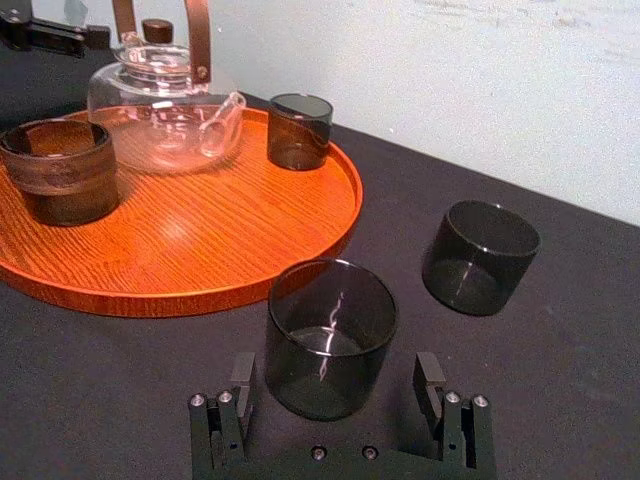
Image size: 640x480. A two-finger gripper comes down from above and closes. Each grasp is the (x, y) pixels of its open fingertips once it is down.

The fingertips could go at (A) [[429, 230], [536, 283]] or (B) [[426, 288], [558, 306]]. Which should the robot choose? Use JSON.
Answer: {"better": "A", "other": "slips"}

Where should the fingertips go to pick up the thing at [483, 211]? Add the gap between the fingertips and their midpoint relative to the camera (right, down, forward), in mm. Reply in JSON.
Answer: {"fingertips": [[422, 233], [538, 282]], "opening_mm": 87, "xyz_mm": [115, 8, 290]}

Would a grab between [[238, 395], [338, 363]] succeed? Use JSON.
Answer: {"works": false, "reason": "slips"}

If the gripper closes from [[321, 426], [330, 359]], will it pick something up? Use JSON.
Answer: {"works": true}

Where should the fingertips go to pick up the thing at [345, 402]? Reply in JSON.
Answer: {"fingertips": [[243, 367], [390, 402]]}

